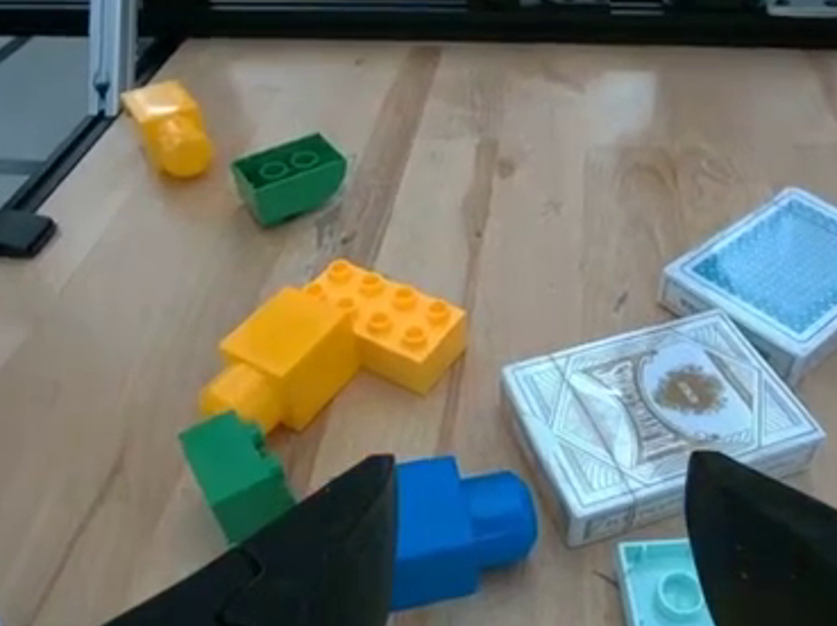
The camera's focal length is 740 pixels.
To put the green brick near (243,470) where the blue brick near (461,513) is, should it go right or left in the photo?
right

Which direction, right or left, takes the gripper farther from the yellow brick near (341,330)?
right

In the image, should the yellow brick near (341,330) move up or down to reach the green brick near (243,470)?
down

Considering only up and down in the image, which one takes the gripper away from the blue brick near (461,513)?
up

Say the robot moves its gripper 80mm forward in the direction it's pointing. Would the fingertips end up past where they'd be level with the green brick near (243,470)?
Nope

